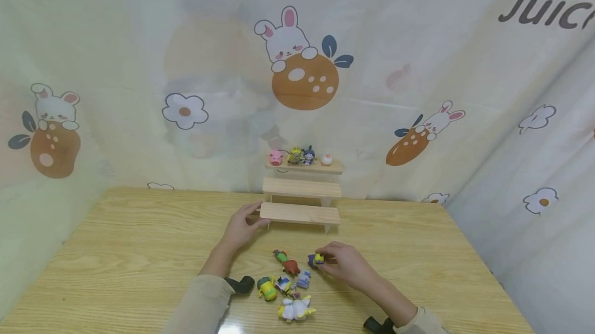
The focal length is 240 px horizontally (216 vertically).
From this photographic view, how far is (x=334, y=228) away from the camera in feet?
2.15

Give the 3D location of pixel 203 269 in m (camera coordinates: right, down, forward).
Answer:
(-0.189, 0.230, 0.475)

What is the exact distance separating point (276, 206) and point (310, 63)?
0.38m

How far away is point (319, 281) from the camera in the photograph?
543mm

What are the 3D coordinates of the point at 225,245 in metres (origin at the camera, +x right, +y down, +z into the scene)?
(-0.152, 0.185, 0.505)

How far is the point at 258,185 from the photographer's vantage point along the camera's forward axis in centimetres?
71.7

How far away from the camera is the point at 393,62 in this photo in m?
0.47

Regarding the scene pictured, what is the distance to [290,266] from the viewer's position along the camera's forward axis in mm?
523

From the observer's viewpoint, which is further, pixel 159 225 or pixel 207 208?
pixel 207 208

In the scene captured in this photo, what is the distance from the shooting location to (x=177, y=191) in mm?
690

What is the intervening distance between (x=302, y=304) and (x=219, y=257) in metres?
0.19

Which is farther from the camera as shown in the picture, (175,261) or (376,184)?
(376,184)

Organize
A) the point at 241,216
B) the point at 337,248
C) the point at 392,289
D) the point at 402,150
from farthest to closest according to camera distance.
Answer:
1. the point at 402,150
2. the point at 241,216
3. the point at 337,248
4. the point at 392,289

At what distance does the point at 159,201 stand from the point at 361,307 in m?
0.57

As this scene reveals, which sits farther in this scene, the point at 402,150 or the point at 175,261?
the point at 402,150

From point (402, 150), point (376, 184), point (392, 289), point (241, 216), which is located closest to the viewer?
point (392, 289)

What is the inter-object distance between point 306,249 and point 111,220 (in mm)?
487

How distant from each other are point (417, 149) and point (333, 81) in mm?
328

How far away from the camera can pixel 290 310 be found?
451 mm

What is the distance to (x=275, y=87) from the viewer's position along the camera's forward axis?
0.50 meters

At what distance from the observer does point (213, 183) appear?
682mm

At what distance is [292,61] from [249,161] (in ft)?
0.97

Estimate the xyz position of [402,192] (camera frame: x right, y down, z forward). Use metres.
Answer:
(0.320, 0.087, 0.776)
